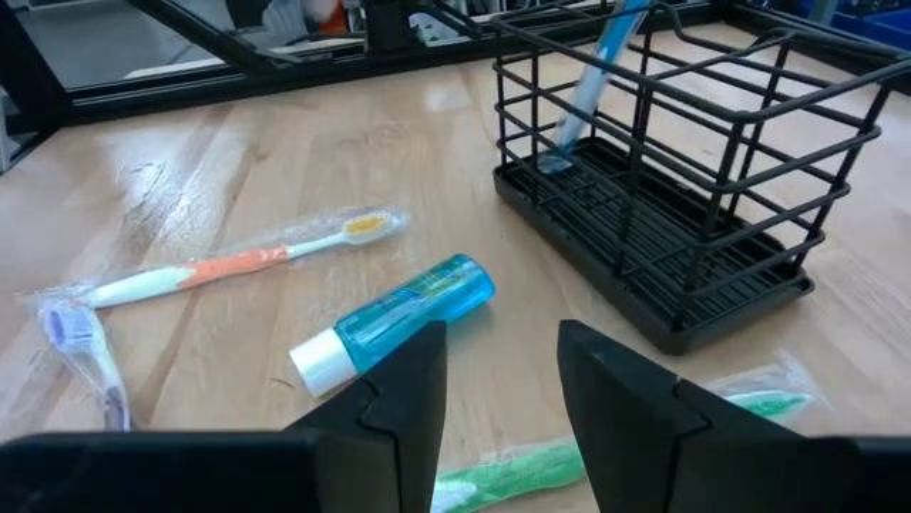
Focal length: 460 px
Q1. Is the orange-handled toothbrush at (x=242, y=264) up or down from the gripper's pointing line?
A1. down

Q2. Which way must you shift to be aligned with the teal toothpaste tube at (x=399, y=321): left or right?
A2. left

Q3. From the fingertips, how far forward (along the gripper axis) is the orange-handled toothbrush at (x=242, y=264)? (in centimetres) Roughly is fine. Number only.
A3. 14

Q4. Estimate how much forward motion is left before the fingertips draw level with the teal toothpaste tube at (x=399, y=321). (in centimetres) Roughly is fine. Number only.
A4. 7

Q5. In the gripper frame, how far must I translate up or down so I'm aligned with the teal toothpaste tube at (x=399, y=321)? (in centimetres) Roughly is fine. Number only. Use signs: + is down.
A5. 4

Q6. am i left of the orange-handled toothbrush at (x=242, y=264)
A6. no

